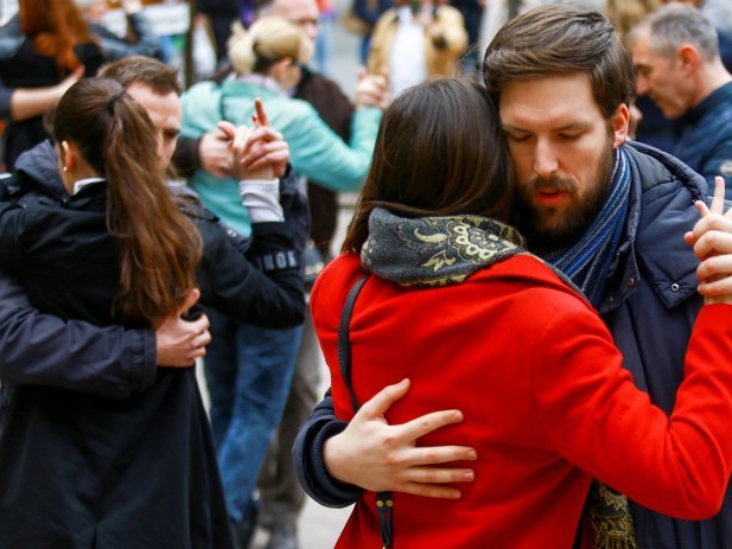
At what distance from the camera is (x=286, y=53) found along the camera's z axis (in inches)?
207

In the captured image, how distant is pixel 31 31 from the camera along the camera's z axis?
22.6ft

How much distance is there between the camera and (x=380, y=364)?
7.52ft

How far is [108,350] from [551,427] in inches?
65.4

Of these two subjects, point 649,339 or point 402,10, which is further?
point 402,10

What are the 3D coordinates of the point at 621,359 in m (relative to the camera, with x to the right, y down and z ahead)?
(0.35, 0.12, 2.12)

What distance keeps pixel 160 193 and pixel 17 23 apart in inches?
143

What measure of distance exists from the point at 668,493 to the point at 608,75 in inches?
26.3

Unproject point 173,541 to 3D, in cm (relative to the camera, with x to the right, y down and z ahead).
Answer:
(-46, 63, 366)

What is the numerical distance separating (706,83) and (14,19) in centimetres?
335

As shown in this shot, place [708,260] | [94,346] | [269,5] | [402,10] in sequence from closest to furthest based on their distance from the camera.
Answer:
[708,260] < [94,346] < [269,5] < [402,10]

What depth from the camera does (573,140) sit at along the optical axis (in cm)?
234

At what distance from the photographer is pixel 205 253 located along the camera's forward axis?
13.3 ft

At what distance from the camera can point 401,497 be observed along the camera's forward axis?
2.33 m

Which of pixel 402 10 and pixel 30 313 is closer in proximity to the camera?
pixel 30 313

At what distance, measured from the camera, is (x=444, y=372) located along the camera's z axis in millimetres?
2225

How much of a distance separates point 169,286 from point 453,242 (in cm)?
158

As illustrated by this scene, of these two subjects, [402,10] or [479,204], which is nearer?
[479,204]

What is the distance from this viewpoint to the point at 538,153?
2314 mm

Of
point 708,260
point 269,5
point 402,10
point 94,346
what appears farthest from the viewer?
point 402,10

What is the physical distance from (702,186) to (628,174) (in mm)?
143

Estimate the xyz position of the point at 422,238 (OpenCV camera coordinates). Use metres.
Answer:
(0.08, -0.05, 2.22)

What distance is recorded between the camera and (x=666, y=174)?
2471mm
